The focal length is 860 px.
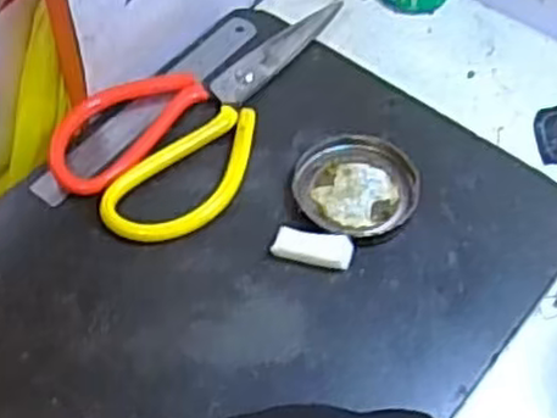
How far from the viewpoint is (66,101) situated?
0.49m

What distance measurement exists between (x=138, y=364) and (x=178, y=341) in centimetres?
2.2

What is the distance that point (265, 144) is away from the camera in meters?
0.48

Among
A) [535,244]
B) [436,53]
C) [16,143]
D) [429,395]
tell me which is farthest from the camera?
[436,53]

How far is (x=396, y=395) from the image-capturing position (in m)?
0.40

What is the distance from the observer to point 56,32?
460mm

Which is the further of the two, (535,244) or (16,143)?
(16,143)

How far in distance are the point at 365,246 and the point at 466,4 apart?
0.22 m

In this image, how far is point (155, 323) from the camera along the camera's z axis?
0.42 m

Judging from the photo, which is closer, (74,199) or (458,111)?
(74,199)

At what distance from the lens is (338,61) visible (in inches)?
20.19

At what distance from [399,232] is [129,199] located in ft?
0.47

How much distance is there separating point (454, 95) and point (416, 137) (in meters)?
0.07

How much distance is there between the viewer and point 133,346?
1.349ft

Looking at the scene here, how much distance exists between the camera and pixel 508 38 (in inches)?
22.01

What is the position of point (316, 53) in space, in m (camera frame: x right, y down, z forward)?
(0.022, -0.092, 0.515)

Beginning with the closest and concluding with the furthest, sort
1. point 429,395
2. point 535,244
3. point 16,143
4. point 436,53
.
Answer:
point 429,395 < point 535,244 < point 16,143 < point 436,53

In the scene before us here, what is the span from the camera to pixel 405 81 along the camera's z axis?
0.54m

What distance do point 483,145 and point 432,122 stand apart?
0.102 ft

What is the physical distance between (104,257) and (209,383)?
90 millimetres

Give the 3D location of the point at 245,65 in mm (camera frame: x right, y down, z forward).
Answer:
(-19, -84, 504)

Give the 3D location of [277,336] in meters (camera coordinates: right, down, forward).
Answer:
(-0.001, 0.061, 0.412)

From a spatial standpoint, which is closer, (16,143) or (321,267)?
(321,267)
